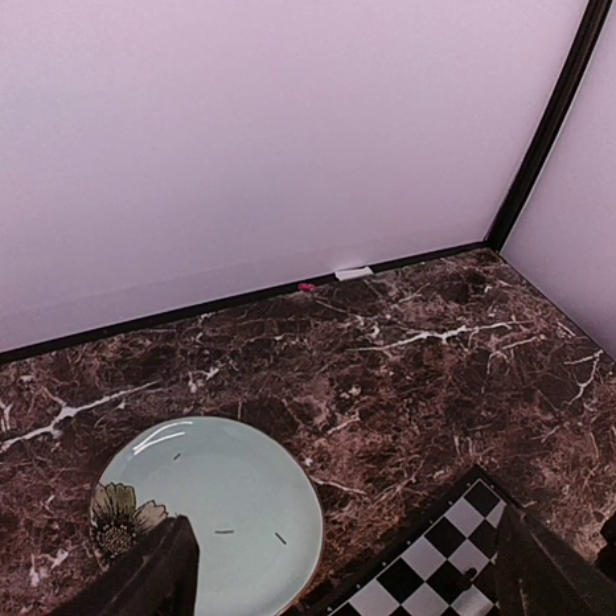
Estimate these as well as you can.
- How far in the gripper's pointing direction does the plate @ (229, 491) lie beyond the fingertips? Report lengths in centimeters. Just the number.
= 20.6
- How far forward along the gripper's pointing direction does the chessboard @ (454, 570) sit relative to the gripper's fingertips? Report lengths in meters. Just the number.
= 0.156
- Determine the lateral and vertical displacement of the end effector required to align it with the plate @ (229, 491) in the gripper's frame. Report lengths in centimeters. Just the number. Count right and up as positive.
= -9.8, -21.6
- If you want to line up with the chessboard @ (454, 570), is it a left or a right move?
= right
